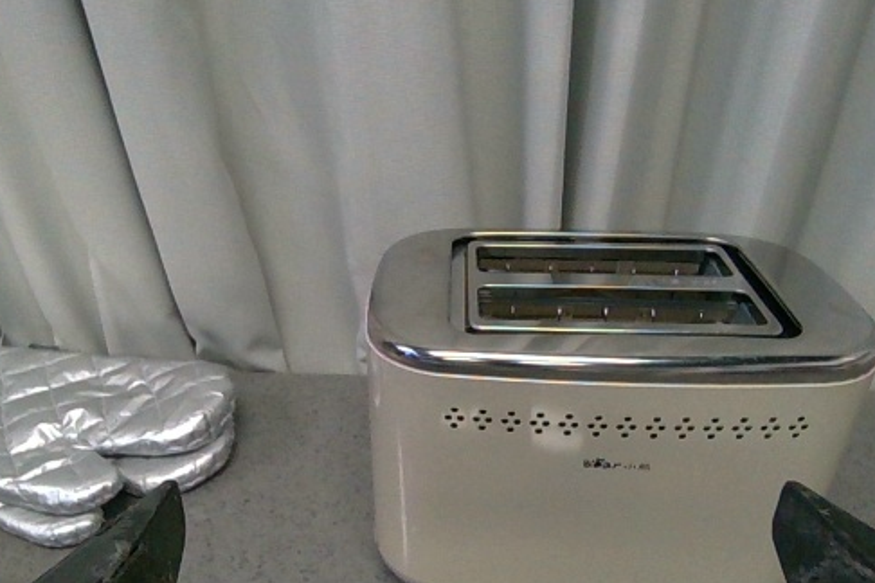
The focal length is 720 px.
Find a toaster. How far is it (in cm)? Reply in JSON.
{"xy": [598, 403], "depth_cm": 32.4}
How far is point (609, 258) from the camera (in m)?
0.417
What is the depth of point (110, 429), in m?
0.498
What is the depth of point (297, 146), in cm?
55.0
